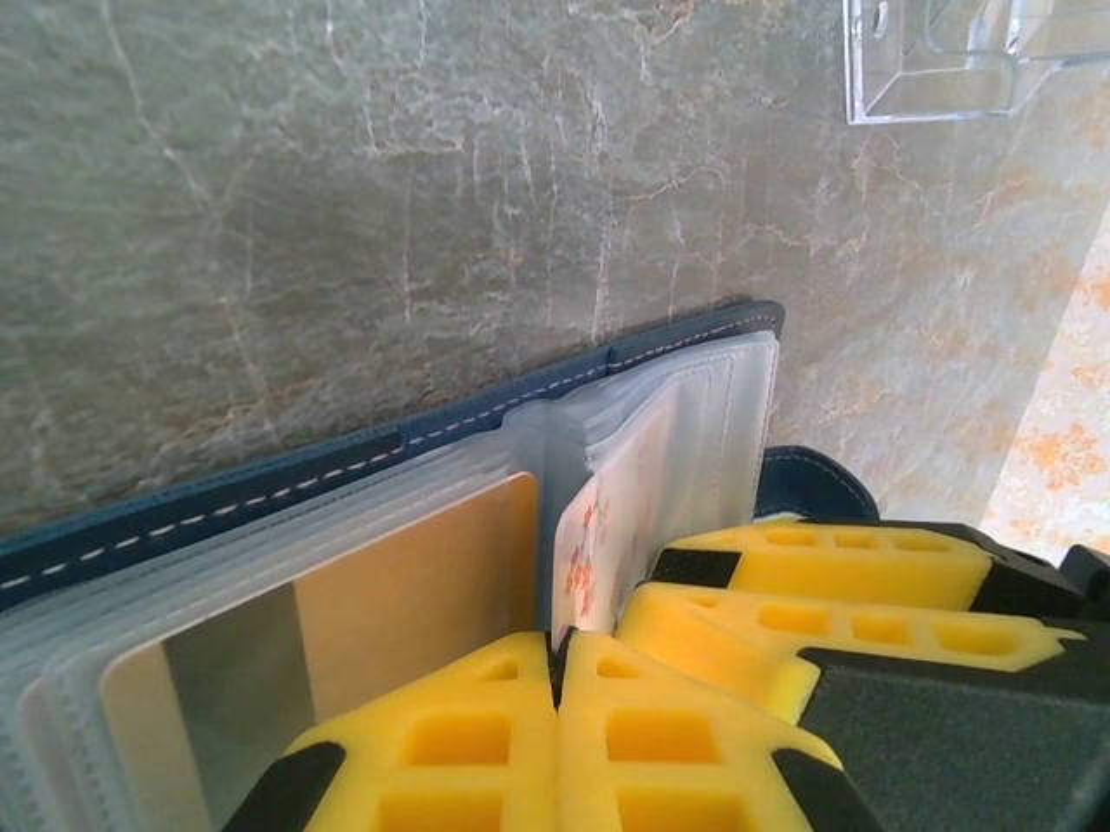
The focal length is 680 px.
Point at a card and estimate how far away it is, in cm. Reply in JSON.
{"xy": [205, 702], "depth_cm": 6.9}
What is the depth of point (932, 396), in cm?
30.0
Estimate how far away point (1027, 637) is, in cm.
9.5
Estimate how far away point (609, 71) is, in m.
0.10
